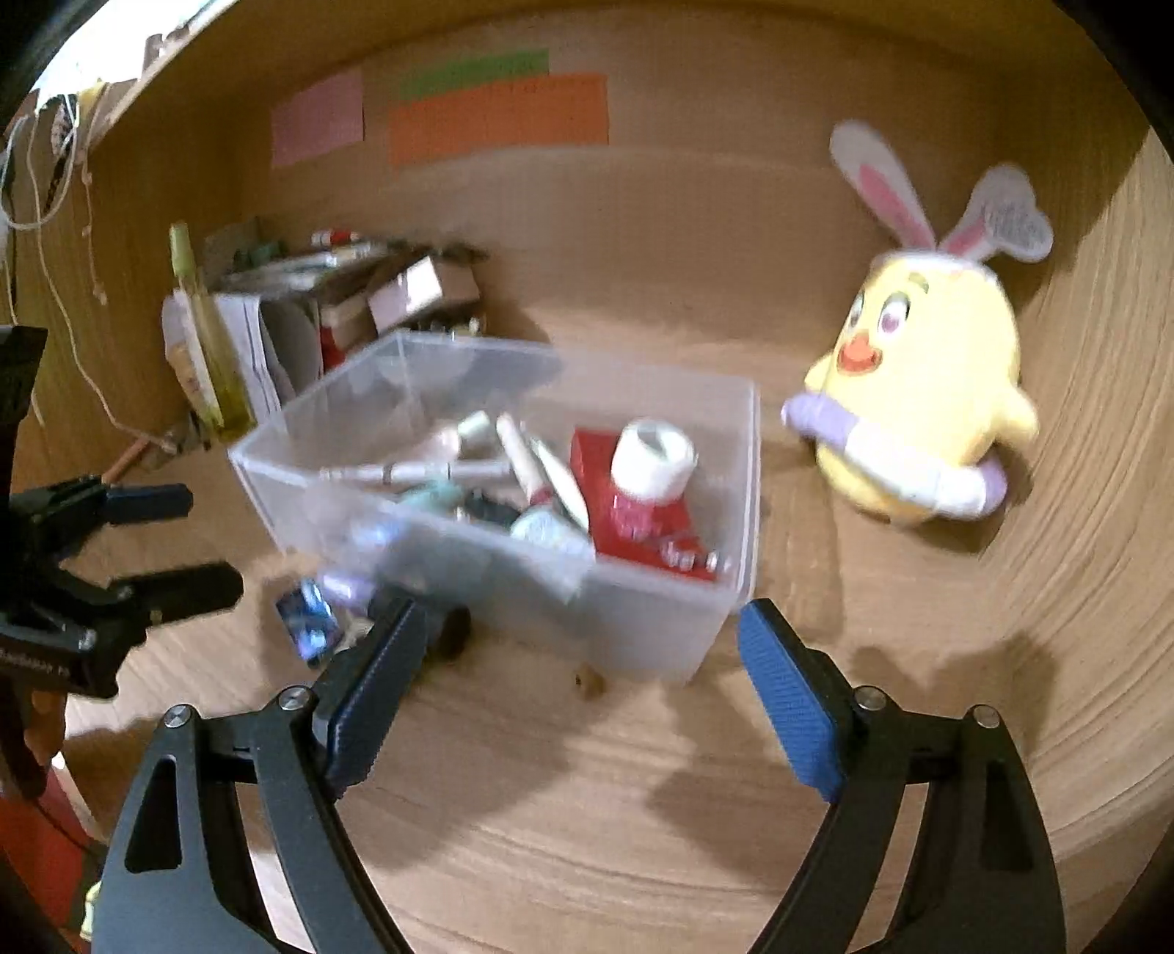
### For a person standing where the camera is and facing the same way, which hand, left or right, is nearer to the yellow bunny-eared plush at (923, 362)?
Right.

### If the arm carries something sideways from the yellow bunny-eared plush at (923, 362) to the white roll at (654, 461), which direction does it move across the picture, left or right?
Left.

